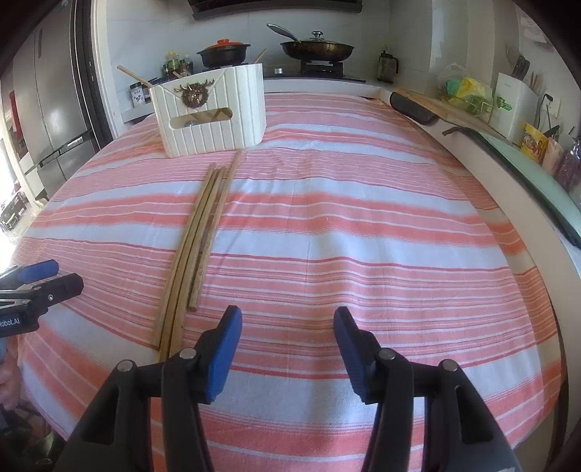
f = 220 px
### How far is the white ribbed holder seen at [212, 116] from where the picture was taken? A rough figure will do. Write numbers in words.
Two hundred fifty-three millimetres

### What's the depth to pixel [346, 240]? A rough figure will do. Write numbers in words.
One hundred seventy-one millimetres

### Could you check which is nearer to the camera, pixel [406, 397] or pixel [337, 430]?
Pixel [406, 397]

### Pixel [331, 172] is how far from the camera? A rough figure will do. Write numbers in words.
Two hundred thirty-nine millimetres

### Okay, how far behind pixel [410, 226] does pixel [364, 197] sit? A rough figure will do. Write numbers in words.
Twenty-eight millimetres

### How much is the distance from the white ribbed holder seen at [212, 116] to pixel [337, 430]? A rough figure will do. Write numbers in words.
Three hundred forty-five millimetres

